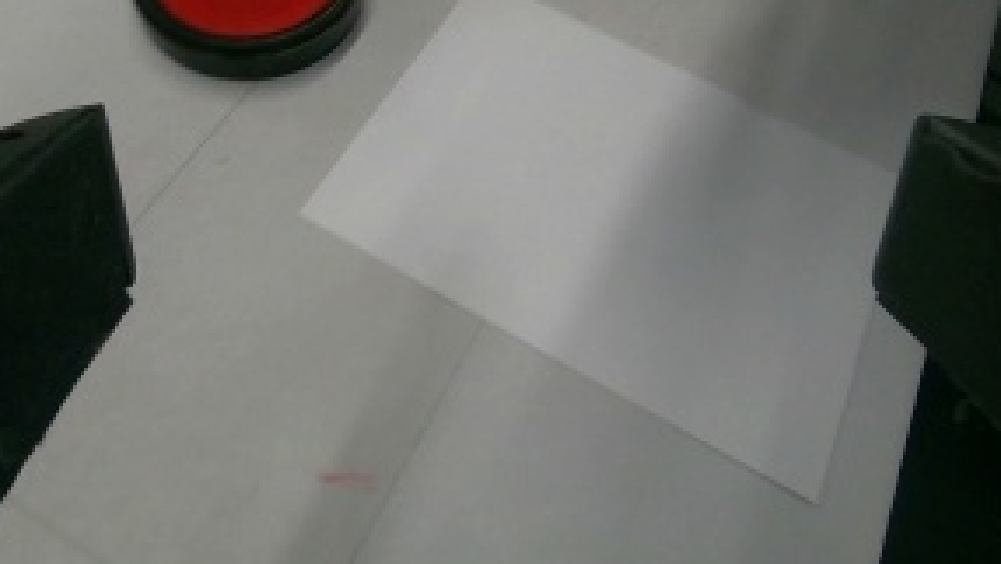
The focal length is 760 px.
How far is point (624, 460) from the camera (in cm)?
18.2
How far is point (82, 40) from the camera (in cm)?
22.5
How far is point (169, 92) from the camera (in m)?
0.22
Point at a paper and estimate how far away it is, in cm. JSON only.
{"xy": [624, 215], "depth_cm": 21.4}
